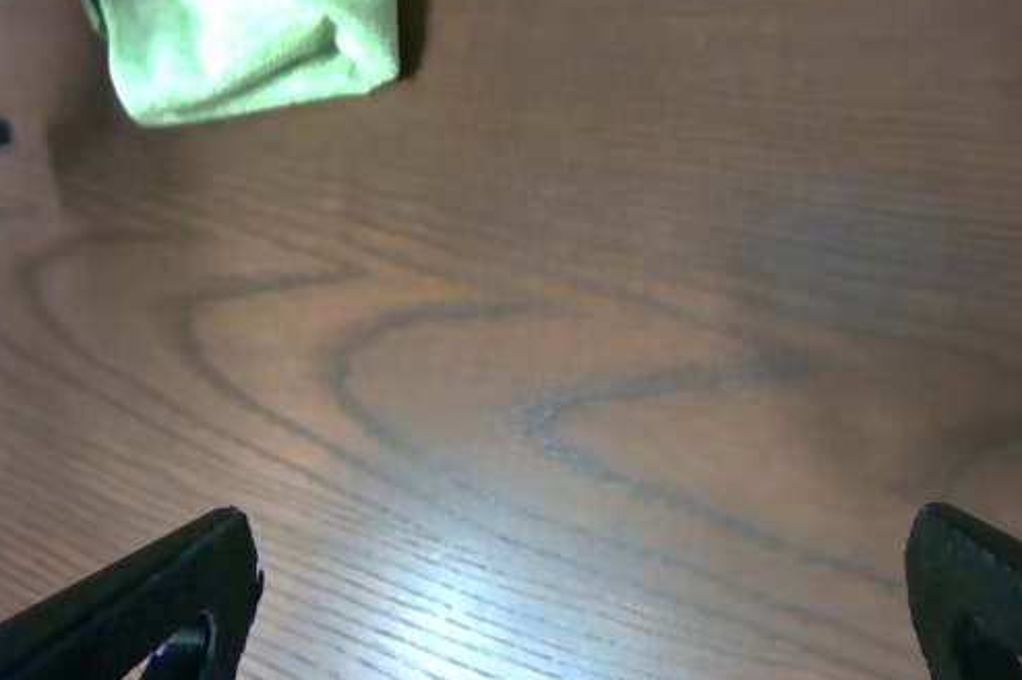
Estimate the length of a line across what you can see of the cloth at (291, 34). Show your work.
Physical span ≈ 14.0 cm
Edges: (100, 34), (396, 34)
Span in pixels = 396 - 100 = 296 px
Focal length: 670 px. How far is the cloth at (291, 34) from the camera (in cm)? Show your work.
Distance from the camera = focal length × physical span / span in pixels = 670 × 14.0 / 296 = 31.7 cm
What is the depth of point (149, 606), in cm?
7.5
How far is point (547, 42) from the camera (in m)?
0.295
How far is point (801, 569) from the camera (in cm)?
22.0
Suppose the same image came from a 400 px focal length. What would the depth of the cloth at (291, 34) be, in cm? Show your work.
Distance from the camera = focal length × physical span / span in pixels = 400 × 14.0 / 296 = 18.9 cm
